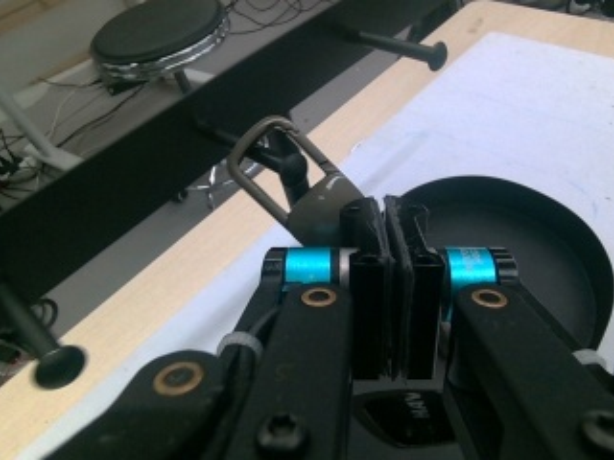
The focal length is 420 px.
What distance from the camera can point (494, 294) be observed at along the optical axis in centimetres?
7.3

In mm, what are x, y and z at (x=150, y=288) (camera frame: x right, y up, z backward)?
(-127, -48, -351)

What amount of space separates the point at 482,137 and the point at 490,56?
0.14m

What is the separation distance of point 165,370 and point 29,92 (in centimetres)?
242.0

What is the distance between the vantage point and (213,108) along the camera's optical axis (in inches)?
5.22

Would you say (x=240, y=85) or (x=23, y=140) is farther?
(x=23, y=140)

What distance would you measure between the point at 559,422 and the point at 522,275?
25.5cm

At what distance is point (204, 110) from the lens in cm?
13.1

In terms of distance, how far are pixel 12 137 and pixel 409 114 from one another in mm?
1782

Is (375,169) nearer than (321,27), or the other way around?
(321,27)

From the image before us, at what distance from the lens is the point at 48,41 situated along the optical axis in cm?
207.7

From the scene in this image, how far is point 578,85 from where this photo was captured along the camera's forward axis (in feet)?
1.27

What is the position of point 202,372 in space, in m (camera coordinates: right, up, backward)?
(-0.015, -0.021, -0.062)

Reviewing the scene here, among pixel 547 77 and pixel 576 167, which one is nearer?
pixel 576 167

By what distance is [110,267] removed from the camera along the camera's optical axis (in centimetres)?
128.1

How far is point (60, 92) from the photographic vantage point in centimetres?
197.6

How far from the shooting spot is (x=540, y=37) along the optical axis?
46.1 centimetres

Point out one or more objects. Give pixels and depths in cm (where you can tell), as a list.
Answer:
- grey metal clip [315, 206]
- crossbar [127, 181]: 12.3 cm
